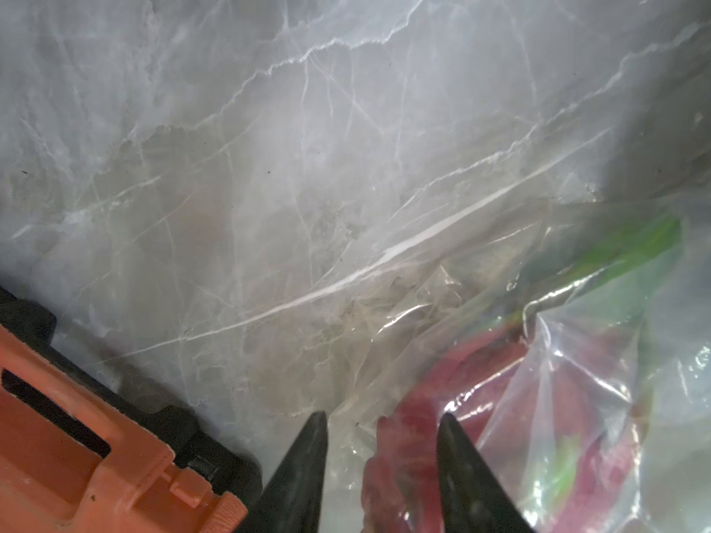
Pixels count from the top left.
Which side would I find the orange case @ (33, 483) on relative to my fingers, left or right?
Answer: left
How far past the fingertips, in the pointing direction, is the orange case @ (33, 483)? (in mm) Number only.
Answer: 36
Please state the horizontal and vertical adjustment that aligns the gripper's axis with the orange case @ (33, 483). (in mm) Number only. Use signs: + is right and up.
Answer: [-198, -94]
